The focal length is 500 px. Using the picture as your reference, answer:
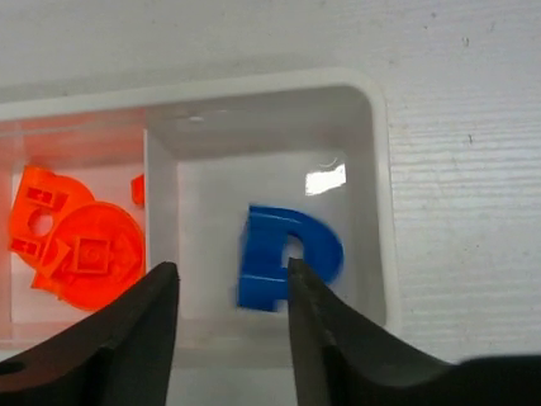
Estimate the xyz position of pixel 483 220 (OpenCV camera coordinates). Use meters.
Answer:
(0.091, 0.007, 0.218)

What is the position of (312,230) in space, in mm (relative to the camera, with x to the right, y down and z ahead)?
(17, 11, 208)

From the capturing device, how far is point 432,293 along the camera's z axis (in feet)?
0.714

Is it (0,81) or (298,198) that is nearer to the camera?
(298,198)

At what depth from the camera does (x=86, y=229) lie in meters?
0.215

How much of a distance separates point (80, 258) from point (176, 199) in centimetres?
4.9

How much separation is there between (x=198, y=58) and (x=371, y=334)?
7.42 inches

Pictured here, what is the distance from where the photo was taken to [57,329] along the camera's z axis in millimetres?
226

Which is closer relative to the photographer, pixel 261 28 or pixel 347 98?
pixel 347 98

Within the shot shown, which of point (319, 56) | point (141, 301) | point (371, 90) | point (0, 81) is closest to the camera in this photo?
point (141, 301)

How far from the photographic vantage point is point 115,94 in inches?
7.08

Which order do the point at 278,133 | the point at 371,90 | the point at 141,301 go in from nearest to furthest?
the point at 141,301 < the point at 371,90 < the point at 278,133

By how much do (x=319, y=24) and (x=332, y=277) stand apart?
0.388 ft

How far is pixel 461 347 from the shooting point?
21.4 cm

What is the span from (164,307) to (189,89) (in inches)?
3.42

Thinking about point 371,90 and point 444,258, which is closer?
point 371,90

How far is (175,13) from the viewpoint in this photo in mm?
248

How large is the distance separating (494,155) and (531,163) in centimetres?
1.5

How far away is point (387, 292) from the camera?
159mm

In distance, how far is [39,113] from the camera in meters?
0.183

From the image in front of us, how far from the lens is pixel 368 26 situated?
23.5cm

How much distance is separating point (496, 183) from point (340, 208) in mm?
68

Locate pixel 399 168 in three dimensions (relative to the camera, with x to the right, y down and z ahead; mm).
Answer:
(57, -16, 225)
